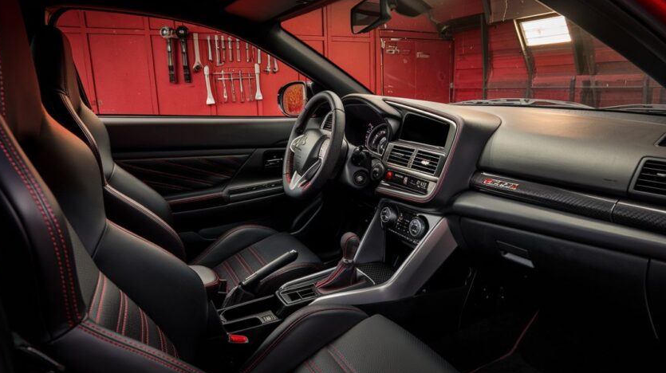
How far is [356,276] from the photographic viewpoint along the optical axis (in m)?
1.90

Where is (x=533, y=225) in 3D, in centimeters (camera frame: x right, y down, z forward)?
(65, 13, 142)

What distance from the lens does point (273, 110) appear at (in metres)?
6.78

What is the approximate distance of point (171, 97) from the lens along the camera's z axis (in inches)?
244

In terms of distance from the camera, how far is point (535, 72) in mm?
7719

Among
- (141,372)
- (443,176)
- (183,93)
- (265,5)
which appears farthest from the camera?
(183,93)

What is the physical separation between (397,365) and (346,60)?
271 inches

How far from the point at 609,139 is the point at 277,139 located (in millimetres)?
1821

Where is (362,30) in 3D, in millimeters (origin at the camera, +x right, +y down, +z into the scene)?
(139, -720, 2070)

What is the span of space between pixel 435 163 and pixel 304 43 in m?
1.02

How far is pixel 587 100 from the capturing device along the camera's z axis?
21.8 ft

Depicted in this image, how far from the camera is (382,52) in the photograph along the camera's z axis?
312 inches

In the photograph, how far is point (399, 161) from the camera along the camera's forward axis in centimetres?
187

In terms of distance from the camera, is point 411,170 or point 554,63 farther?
point 554,63

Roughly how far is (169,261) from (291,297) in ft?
2.35

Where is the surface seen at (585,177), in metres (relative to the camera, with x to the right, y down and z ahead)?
(0.76, -0.03, 1.32)

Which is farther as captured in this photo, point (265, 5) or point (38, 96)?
point (265, 5)

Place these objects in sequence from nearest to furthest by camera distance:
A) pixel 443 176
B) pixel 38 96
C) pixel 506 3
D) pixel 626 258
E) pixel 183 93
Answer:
pixel 38 96
pixel 626 258
pixel 443 176
pixel 183 93
pixel 506 3

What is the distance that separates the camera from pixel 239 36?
2223 mm

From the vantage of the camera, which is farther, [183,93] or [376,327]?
[183,93]

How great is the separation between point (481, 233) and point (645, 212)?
54 centimetres

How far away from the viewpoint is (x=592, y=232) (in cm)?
127

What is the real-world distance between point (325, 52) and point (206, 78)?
1.99m
